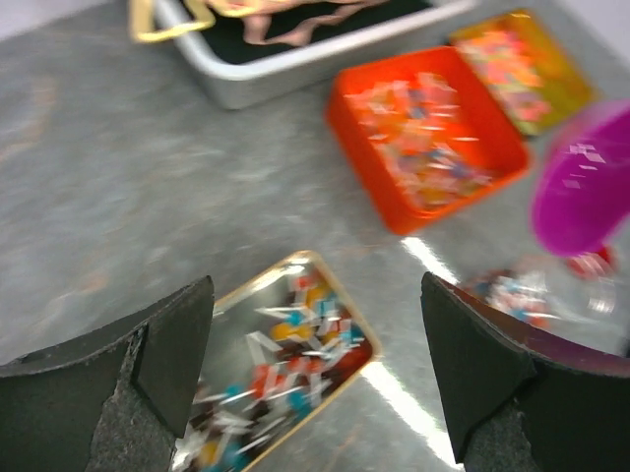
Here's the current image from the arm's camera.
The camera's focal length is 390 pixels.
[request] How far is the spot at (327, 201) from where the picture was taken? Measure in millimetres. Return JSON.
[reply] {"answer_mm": 422}
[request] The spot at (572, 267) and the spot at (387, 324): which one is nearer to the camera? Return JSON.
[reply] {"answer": "spot at (387, 324)"}
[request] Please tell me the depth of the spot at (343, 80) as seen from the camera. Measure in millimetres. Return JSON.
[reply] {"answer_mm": 430}
